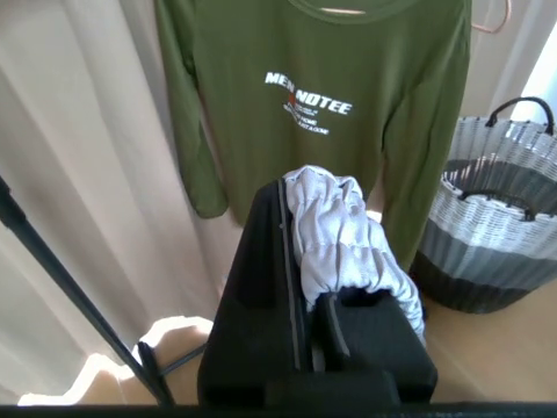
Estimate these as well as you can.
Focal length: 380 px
Prompt: Need depth of the surface at (489, 179) from the camera. Give it in cm.
Response: 117.3 cm

Prompt: Which is more close to camera, the surface at (124, 52) or the surface at (30, 121)?
Response: the surface at (124, 52)

Prompt: How far does the camera sit from the surface at (175, 229)? Give it in cm.
Response: 84.6 cm

Prompt: i need the depth for the surface at (56, 242)
Give it in cm.
Response: 77.2 cm

Prompt: At what distance from the camera does the surface at (514, 178) appear? Give it in cm.
Response: 114.1 cm

Prompt: How far away does the surface at (182, 78) sit from the point where this was shot? Give it in cm.
Response: 63.8 cm

